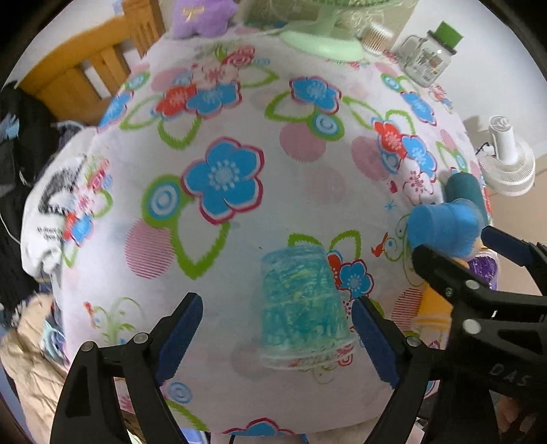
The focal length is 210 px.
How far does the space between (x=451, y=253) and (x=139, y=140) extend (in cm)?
38.7

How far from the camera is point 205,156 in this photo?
203 mm

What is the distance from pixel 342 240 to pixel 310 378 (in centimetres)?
14.4

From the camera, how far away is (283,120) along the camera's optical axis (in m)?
0.220

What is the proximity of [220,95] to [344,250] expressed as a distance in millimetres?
243

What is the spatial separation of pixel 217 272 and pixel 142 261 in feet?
0.263

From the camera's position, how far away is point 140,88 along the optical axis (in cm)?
21.4

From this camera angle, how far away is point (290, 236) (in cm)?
19.8

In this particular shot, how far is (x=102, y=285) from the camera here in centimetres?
16.6

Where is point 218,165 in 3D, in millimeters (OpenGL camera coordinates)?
(-59, 75, -203)

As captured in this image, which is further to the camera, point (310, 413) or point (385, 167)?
point (385, 167)

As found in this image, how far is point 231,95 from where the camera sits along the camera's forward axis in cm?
22.2

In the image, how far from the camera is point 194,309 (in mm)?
101

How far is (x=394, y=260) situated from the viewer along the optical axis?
0.671 ft

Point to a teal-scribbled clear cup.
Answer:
(301, 307)

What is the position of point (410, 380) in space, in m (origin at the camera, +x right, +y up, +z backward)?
(0.045, -0.047, -0.047)

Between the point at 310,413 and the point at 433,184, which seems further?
the point at 433,184

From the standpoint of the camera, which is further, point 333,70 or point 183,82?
point 333,70
